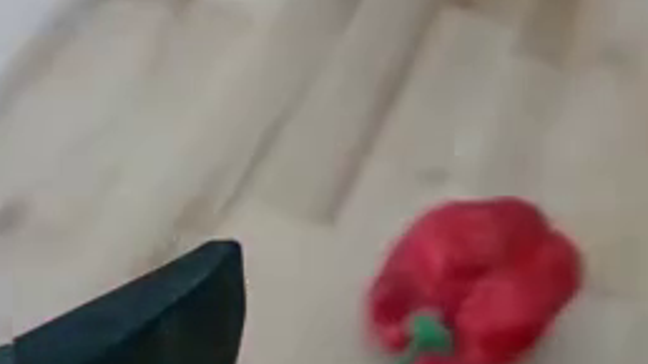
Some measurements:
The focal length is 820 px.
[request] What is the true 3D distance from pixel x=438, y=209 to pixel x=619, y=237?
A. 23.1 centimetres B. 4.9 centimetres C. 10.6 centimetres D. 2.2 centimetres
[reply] C
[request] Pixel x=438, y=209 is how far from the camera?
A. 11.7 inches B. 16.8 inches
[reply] A
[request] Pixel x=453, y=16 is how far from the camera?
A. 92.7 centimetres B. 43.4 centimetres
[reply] B
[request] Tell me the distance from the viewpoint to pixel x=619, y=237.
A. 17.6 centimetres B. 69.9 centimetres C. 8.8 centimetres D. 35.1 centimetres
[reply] D
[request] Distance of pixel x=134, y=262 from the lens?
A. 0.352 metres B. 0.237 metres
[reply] A
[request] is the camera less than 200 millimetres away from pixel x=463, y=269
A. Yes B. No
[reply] B
